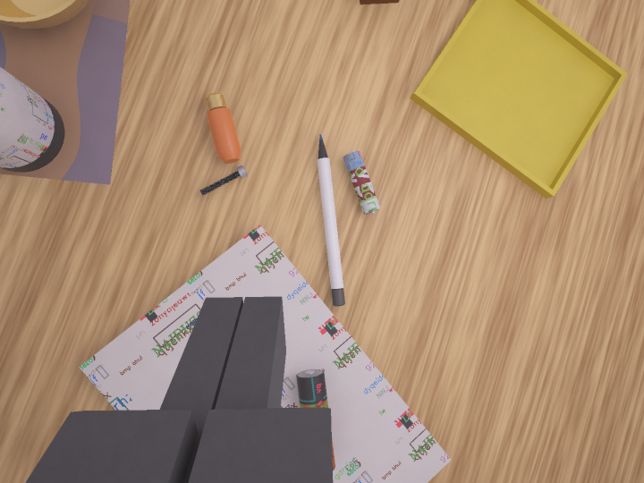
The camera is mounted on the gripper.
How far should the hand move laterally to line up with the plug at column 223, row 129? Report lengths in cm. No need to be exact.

5 centimetres to the left.

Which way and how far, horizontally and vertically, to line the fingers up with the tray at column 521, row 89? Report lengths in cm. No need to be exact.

20 centimetres to the right, then 1 centimetre up.

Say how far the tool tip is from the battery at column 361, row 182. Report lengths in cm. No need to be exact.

23 centimetres.

